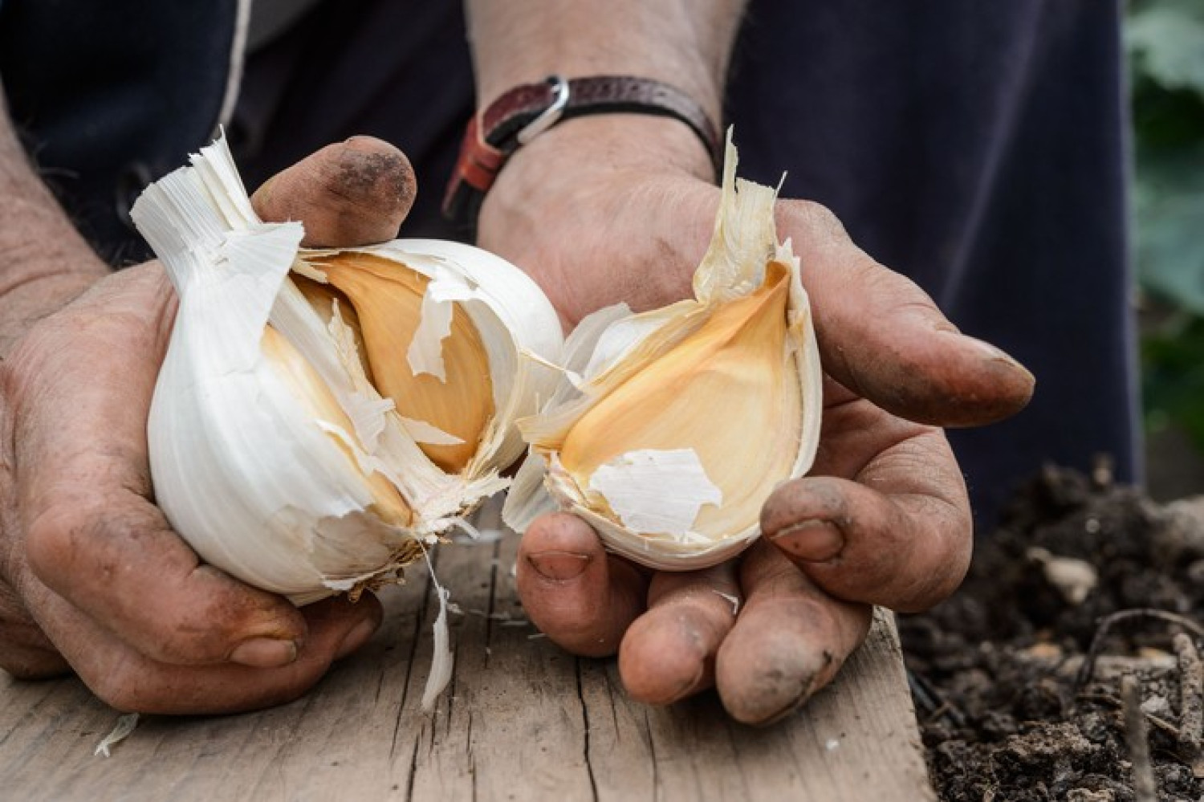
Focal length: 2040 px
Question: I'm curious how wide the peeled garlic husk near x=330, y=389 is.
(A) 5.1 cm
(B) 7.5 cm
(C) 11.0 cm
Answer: B

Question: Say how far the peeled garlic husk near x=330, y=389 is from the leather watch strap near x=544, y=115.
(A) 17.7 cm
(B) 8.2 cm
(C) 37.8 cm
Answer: A

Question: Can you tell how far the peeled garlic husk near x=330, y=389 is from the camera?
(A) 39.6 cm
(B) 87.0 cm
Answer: A

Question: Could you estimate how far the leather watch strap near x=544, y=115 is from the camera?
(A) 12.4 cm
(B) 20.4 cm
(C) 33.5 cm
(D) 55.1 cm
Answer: D

